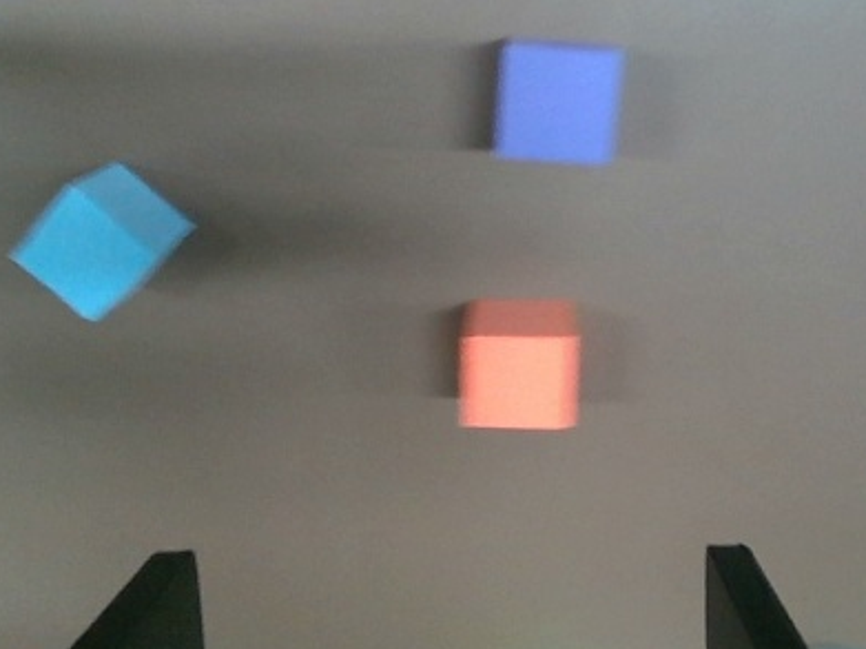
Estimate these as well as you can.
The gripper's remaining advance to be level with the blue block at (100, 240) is 0.326 m.
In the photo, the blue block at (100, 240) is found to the left of the gripper.
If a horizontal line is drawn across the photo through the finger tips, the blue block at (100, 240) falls above it.
